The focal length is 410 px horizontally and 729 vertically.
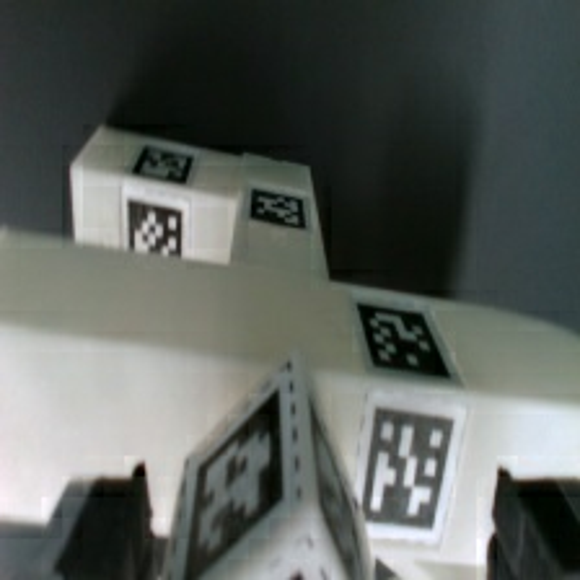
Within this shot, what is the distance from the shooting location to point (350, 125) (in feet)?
0.599

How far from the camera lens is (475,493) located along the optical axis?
10.4cm

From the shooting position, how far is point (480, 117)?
7.33 inches

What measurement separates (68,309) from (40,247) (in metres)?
0.021

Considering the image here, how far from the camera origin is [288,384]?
8.1 cm

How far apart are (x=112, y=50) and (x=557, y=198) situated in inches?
8.12

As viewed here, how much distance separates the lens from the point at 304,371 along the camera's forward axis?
0.082m

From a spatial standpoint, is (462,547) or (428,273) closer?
(462,547)

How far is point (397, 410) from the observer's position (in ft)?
0.319

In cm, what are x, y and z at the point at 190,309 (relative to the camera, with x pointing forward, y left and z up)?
(10.0, 2.5, -0.3)

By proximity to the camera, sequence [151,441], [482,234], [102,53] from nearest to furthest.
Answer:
[151,441] < [102,53] < [482,234]

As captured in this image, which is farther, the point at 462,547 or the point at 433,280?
the point at 433,280

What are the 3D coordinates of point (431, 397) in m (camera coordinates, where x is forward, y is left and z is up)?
(0.097, -0.032, -0.015)

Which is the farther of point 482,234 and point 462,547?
point 482,234

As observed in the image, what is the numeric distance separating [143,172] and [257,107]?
5.1cm

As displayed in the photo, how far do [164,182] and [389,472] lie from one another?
10.3 cm

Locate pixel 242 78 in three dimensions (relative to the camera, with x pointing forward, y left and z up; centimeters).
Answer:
(17.5, 2.2, 5.0)

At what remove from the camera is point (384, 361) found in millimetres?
100

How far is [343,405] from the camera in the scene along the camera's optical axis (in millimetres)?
96

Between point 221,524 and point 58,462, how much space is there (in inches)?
1.88

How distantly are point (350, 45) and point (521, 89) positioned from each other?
0.079 m

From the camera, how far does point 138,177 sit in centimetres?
15.5

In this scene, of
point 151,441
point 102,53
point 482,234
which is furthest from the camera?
point 482,234
